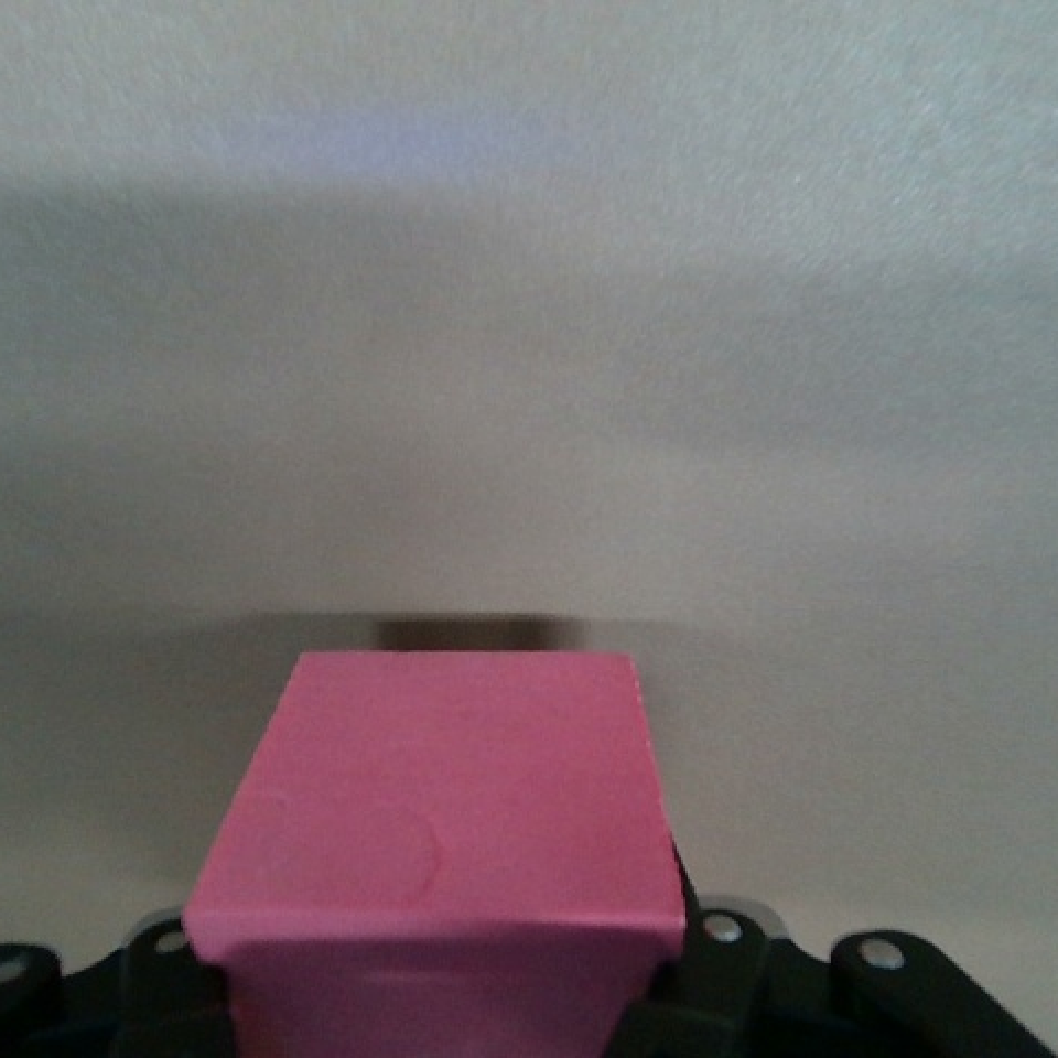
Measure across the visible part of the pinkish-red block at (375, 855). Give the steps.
Real span ≈ 5.9 cm
Edge pixels: (212, 855), (673, 855)
Apparent span = 673 - 212 = 461 px
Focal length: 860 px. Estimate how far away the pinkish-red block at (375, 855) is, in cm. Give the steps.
Depth = focal length · real span / apparent span = 860 · 5.9 / 461 = 11.0 cm
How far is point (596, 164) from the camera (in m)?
0.141
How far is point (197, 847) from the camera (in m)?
0.191
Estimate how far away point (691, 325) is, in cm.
15.1
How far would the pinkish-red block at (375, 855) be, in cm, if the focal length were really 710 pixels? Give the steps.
Depth = focal length · real span / apparent span = 710 · 5.9 / 461 = 9.1 cm
